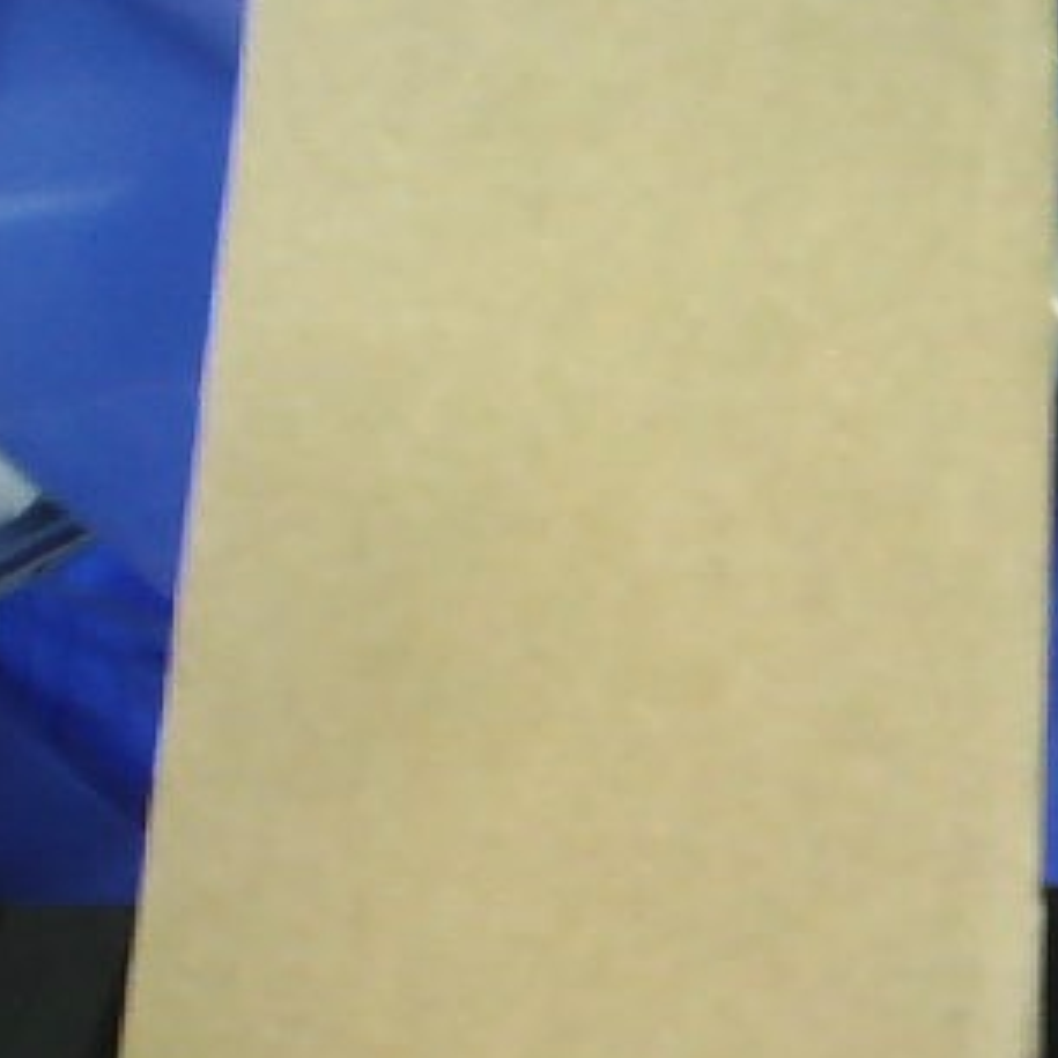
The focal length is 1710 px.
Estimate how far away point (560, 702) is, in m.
0.099
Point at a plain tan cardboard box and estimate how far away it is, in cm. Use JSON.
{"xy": [584, 1042], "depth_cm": 9.6}
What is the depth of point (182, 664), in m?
0.100
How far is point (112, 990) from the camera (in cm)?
9.7
